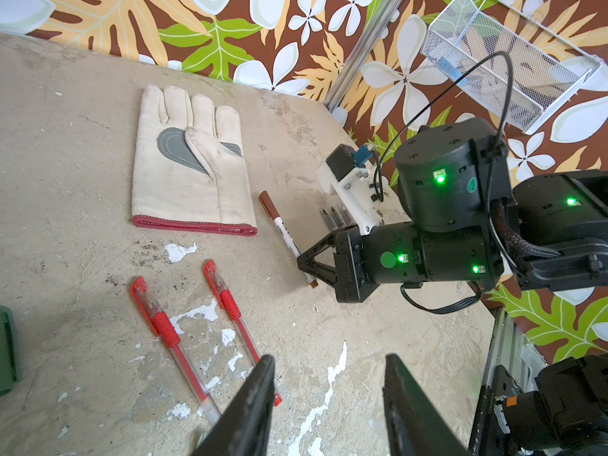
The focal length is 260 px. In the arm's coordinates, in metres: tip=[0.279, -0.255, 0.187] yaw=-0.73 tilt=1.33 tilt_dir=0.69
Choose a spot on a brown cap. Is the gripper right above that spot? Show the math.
Brown cap: pixel (264, 198)
Where the gripper would land: (205, 450)
Error right in the picture ~ -0.012 m (measured parallel to the ground, though from here the point appears right of the landing spot)
Error up in the picture ~ 0.265 m
Picture right, in the arm's axes = (cos(yaw), sin(yaw)) = (cos(-0.73), sin(-0.73)) = (0.745, -0.667)
Picture up, in the arm's axes = (-sin(yaw), cos(yaw)) = (0.667, 0.745)
Move = error right * picture right + error up * picture up = -0.012 * (0.745, -0.667) + 0.265 * (0.667, 0.745) = (0.168, 0.205) m
Goal = tip + move = (0.279, -0.255) + (0.168, 0.205) = (0.447, -0.050) m
Length of the move = sqrt(0.168**2 + 0.205**2) = 0.265 m
Lined up (within 0.02 m)? 0.265 >= 0.02, so no
